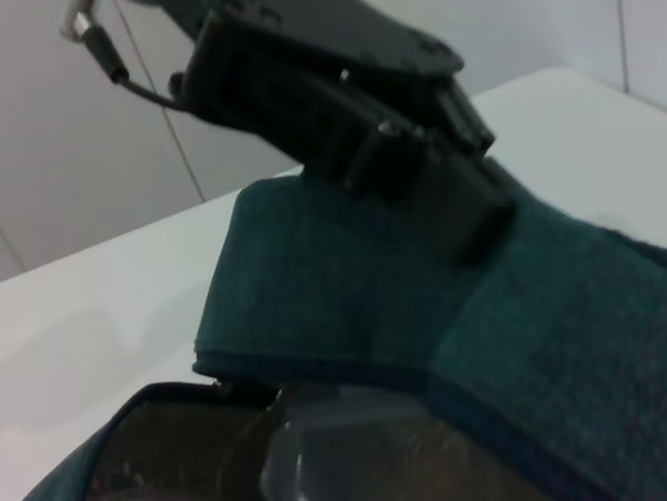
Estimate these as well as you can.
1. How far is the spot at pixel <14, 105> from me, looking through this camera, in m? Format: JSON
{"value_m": 1.35}
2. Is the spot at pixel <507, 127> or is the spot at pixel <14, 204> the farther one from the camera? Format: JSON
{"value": "spot at pixel <14, 204>"}
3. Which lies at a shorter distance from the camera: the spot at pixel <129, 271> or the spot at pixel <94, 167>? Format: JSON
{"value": "spot at pixel <129, 271>"}
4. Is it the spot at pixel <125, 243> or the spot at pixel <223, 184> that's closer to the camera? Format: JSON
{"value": "spot at pixel <125, 243>"}
